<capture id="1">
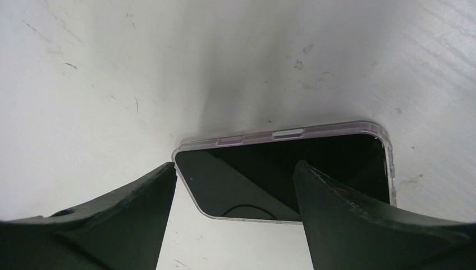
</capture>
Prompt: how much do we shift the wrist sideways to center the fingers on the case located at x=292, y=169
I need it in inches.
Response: right 1.5 inches

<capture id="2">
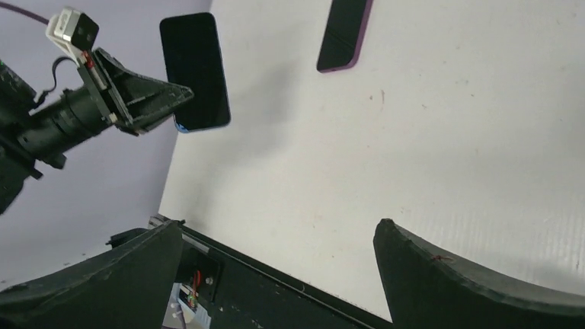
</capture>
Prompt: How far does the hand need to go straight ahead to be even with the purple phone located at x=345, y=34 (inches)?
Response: 13.7 inches

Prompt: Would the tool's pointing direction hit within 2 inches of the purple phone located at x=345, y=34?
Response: no

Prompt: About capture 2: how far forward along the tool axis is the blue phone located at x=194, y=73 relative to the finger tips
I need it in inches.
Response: 11.3 inches

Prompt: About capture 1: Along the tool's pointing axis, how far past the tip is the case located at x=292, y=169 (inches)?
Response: 0.2 inches

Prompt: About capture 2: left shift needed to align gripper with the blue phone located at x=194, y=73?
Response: yes

